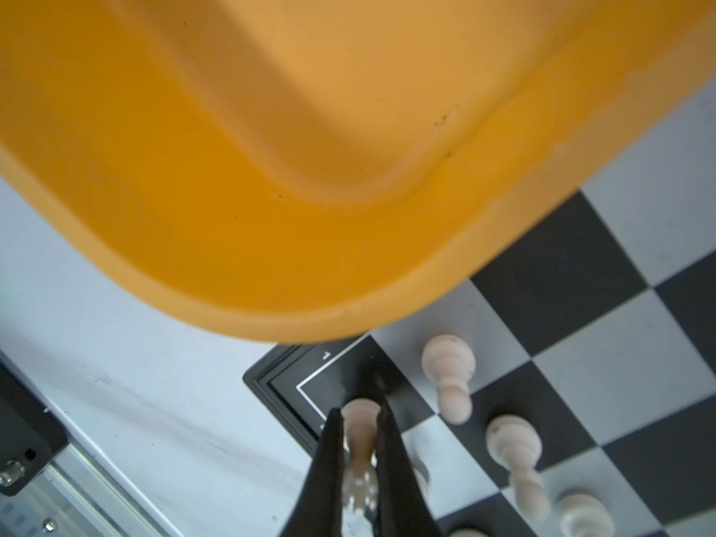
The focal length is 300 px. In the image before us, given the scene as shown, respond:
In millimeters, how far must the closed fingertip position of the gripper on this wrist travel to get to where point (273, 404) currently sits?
36

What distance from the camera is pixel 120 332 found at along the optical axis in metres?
0.149

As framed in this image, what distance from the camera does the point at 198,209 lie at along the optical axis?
7.2 centimetres

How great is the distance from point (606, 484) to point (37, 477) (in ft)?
1.009

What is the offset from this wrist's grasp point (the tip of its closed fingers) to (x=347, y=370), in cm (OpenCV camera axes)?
(-0.3, -1.3, 1.1)

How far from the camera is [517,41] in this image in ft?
0.260

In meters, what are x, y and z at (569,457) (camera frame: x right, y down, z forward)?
(0.069, 0.057, 0.101)

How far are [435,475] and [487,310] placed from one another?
0.064 meters

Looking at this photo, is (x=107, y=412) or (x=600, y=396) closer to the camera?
(x=600, y=396)

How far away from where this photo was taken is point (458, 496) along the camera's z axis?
114 millimetres

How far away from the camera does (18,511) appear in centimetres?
21.1

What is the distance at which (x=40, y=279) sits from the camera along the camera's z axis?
0.149 m

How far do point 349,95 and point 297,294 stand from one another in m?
0.068

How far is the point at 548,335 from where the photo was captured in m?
0.090

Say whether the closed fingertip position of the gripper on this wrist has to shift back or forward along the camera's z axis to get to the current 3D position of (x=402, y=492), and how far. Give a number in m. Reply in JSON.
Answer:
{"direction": "back", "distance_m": 0.033}

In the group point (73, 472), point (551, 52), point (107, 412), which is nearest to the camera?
point (551, 52)

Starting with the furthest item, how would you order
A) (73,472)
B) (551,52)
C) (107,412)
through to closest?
(73,472), (107,412), (551,52)

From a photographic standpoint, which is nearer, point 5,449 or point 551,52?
point 551,52

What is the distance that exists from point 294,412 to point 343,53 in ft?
0.388

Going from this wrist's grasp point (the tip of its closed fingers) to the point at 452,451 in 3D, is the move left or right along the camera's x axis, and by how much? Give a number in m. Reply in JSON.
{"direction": "right", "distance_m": 0.035}

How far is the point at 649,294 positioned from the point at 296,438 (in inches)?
4.81

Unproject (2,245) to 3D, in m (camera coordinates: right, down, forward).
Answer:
(-0.176, -0.011, 0.147)

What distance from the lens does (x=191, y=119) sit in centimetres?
9.3

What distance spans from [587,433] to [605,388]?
0.016 meters

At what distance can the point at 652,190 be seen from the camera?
0.246 ft

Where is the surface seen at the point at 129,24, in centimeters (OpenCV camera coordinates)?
(-7.7, -7.7, 9.7)

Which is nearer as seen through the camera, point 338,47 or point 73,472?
point 338,47
